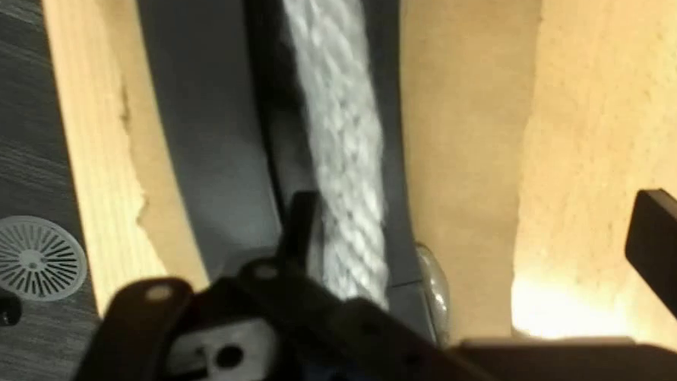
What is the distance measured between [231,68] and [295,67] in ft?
0.05

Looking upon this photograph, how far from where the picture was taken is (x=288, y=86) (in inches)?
5.84

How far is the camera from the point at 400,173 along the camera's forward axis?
16.0cm

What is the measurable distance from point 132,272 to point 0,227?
1250mm

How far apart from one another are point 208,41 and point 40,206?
4.325 ft

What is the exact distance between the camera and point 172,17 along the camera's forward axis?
0.14 m

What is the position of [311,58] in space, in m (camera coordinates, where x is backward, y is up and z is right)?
(-0.142, 0.033, -0.007)

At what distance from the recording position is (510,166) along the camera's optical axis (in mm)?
187

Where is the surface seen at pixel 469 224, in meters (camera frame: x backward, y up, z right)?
(-0.192, -0.012, 0.046)

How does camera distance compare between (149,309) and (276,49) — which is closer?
(149,309)

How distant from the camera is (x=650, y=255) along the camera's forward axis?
143 millimetres

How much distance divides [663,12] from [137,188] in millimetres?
227

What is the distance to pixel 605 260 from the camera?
0.26 meters

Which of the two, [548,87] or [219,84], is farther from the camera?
[548,87]

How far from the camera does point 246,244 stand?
167 mm

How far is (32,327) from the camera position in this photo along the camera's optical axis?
4.746 ft

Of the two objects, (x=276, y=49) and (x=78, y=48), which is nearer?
(x=276, y=49)

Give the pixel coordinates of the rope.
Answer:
[337,92]
